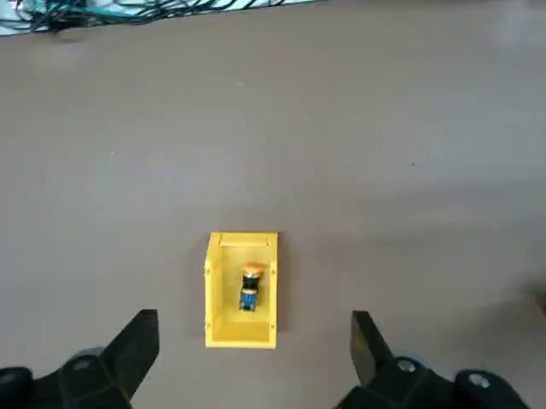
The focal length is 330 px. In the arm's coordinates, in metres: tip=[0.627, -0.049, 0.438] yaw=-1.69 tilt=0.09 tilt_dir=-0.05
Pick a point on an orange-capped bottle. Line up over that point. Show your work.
Orange-capped bottle: pixel (248, 286)
Where the gripper would land: (275, 229)
Gap right in the picture ≈ -0.046 m
Gap up in the picture ≈ -0.096 m
Picture right, in the arm's axes = (cos(yaw), sin(yaw)) = (cos(-1.69), sin(-1.69)) = (-0.119, -0.993)
Picture up, in the arm's axes = (-sin(yaw), cos(yaw)) = (0.993, -0.119)
Move = gap right × picture right + gap up × picture up = -0.046 × (-0.119, -0.993) + (-0.096) × (0.993, -0.119) = (-0.090, 0.057) m
Target = tip + move = (0.627, -0.049) + (-0.090, 0.057) = (0.537, 0.008) m
Distance to move = √((-0.090)² + 0.057²) = 0.107 m
Lined up before the move (within 0.02 m)? 0.107 ≥ 0.02, so no
